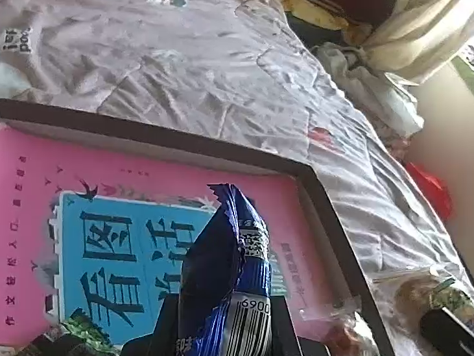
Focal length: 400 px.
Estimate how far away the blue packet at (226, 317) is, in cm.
9.6
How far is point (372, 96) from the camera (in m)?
1.438
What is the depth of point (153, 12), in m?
0.579
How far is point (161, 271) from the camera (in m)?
0.268
